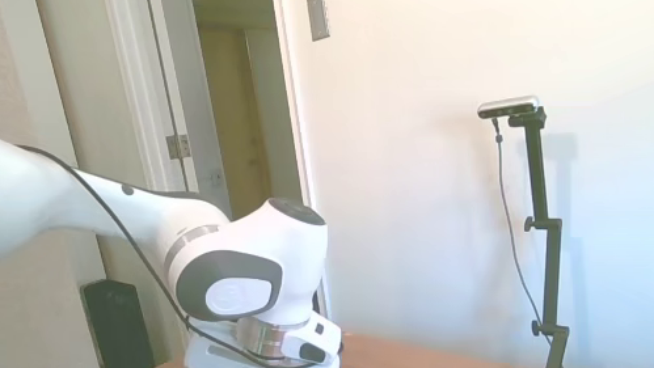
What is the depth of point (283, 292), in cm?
57.1
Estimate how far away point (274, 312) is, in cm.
58.3
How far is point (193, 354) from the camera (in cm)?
64.8
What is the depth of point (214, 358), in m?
0.647
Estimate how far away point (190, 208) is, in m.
0.581
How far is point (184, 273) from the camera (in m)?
0.504
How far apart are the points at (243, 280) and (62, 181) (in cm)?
18.9
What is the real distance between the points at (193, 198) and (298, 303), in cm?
17.5
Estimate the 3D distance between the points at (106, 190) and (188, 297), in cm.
14.4
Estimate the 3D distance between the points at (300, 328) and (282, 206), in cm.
14.9
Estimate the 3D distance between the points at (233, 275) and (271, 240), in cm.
5.8
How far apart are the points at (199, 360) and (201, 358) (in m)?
0.005
